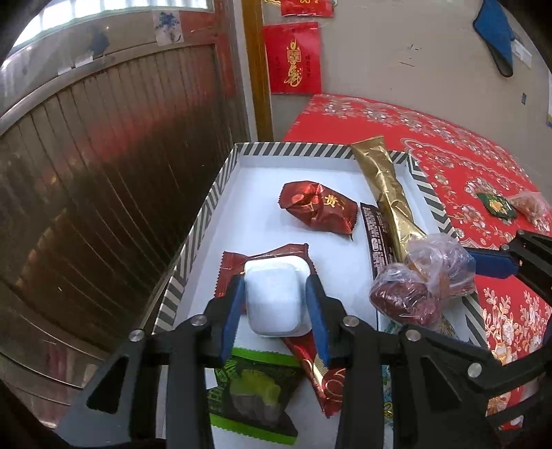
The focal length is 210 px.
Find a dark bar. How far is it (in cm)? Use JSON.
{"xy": [378, 238], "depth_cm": 16.8}
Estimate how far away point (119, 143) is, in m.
0.243
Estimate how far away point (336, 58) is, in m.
0.480
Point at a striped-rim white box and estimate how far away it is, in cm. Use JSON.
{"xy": [204, 221], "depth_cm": 17.3}
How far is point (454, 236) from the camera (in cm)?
13.6
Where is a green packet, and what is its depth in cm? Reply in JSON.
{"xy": [255, 390], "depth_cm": 8.7}
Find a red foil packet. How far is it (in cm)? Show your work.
Location: (317, 207)
Edge pixels: (281, 190), (354, 225)
Span in the image = √((354 - 281)² + (225 - 190)²) = 81 px
Real span ≈ 7.4 cm
Distance from the camera = focal length · real span / span in the image = 210 · 7.4 / 81 = 19.2 cm
